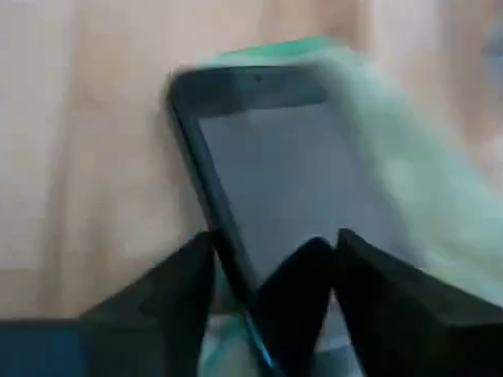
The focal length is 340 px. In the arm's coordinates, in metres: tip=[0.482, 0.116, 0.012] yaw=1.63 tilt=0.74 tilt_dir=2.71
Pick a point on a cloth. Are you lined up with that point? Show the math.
Cloth: at (414, 189)
Spot straight below the gripper: (279, 244)
Error right in the image ~ 0.068 m
Error up in the image ~ 0.026 m
Image right, in the arm's axes = (cos(yaw), sin(yaw)) = (cos(1.63), sin(1.63)) = (-0.059, 0.998)
Image up, in the arm's axes = (-sin(yaw), cos(yaw)) = (-0.998, -0.059)
Move = error right * image right + error up * image up = 0.068 * (-0.059, 0.998) + 0.026 * (-0.998, -0.059) = (-0.030, 0.066) m
Target = tip + move = (0.482, 0.116) + (-0.030, 0.066) = (0.452, 0.182) m
Length of the move = sqrt((-0.030)**2 + 0.066**2) = 0.072 m
Lined up (within 0.02 m)? 0.072 >= 0.02, so no
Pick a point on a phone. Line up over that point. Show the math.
Phone: at (277, 167)
Spot straight below the gripper: (279, 244)
Error right in the image ~ -0.002 m
Error up in the image ~ 0.025 m
Image right, in the arm's axes = (cos(yaw), sin(yaw)) = (cos(1.63), sin(1.63)) = (-0.059, 0.998)
Image up, in the arm's axes = (-sin(yaw), cos(yaw)) = (-0.998, -0.059)
Move = error right * image right + error up * image up = -0.002 * (-0.059, 0.998) + 0.025 * (-0.998, -0.059) = (-0.025, -0.003) m
Target = tip + move = (0.482, 0.116) + (-0.025, -0.003) = (0.457, 0.113) m
Length of the move = sqrt((-0.025)**2 + (-0.003)**2) = 0.025 m
Lined up already (within 0.02 m)? 0.025 >= 0.02, so no
